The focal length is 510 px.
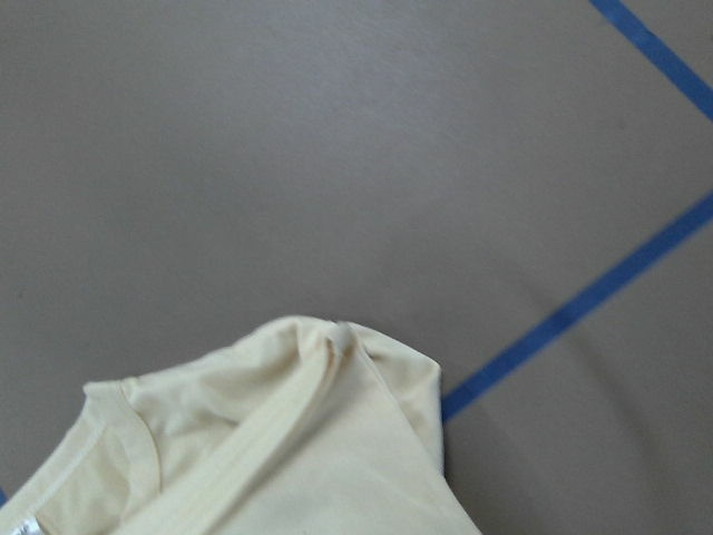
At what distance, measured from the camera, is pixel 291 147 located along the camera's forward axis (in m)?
0.263

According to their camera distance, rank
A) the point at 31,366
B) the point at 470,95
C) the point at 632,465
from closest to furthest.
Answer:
the point at 632,465 < the point at 470,95 < the point at 31,366

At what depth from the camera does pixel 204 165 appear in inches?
10.62

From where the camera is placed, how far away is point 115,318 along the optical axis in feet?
0.880

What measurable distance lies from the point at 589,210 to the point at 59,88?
29.0 cm

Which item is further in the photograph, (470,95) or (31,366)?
(31,366)

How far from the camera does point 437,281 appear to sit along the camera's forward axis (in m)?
0.243

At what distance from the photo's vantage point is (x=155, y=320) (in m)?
0.264

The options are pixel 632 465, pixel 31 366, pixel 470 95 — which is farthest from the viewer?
pixel 31 366

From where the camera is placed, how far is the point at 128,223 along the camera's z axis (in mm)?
274

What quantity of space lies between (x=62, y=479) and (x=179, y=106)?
20.3 cm

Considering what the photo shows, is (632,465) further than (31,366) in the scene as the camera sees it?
No

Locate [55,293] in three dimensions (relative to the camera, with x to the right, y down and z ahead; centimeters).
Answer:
(-16.3, 1.5, 27.6)

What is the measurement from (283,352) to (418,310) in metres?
0.066

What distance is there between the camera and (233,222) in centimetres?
26.3

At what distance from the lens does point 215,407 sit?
250 millimetres

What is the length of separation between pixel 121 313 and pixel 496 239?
193 millimetres

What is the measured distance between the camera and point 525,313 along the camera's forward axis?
0.770 ft

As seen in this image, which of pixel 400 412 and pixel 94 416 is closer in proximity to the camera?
pixel 400 412

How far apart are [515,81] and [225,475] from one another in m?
0.232

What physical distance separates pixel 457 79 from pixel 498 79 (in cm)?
2.0

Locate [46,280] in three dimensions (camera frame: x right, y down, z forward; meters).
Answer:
(-0.169, 0.008, 0.278)

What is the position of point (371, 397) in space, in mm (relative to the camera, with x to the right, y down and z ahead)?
(6, 59, 229)
